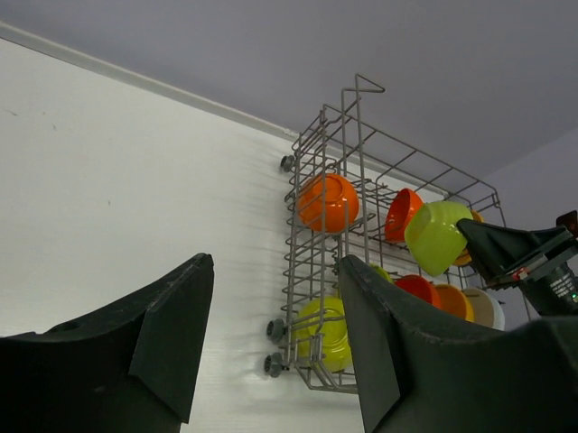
Question: camera to the held bowl at (x=436, y=235) distance pls
Measure in centimetres.
Answer: 44.3 cm

Question: Tell me the distance between the point at (x=275, y=170) and the held bowl at (x=436, y=235). Measure in centimetres.
Answer: 36.4 cm

Question: So how far away from us is the point at (x=302, y=105) in this picture? Measure in centimetres.
Answer: 72.4 cm

Question: Find the distance between the point at (x=345, y=207) and the camera. Measure in centimetres.
Answer: 60.1 cm

Question: How far into the scene is the point at (x=363, y=82), counting from the camera? Measure in centimetres.
Answer: 66.8 cm

